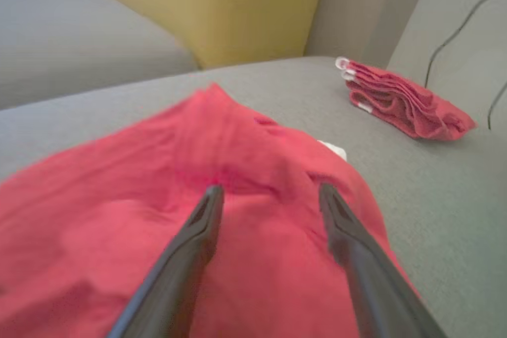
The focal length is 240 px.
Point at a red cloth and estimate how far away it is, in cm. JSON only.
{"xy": [400, 102], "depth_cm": 30.2}
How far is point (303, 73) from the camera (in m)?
0.41
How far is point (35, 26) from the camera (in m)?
0.40
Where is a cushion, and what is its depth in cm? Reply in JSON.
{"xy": [457, 190], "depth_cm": 26.0}
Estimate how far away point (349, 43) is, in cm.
63.7
